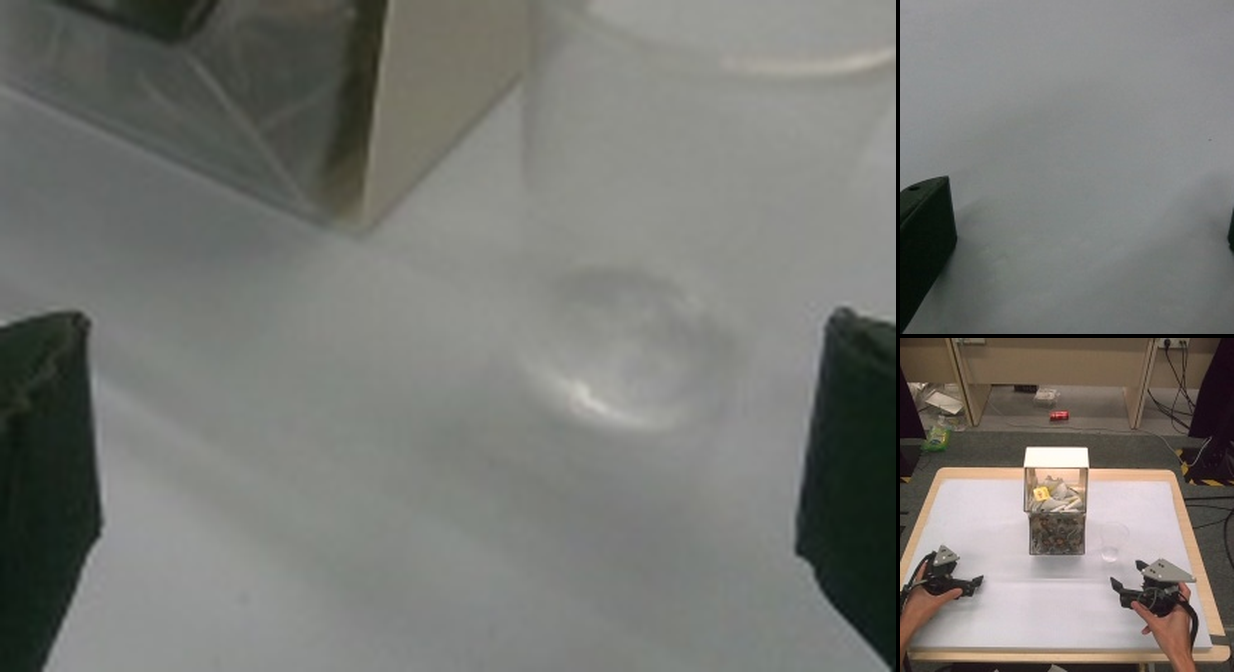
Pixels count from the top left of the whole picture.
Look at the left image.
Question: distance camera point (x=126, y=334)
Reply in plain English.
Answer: In this image, the depth of point (x=126, y=334) is roughly 8.9 in.

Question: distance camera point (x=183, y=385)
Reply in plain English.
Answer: In this image, the depth of point (x=183, y=385) is roughly 8.6 in.

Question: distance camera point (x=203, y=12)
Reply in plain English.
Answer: In this image, the depth of point (x=203, y=12) is roughly 6.7 in.

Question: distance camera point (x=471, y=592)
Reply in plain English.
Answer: In this image, the depth of point (x=471, y=592) is roughly 7.5 in.

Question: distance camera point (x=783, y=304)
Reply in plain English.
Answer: In this image, the depth of point (x=783, y=304) is roughly 9.6 in.

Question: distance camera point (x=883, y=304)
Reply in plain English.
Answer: In this image, the depth of point (x=883, y=304) is roughly 9.7 in.

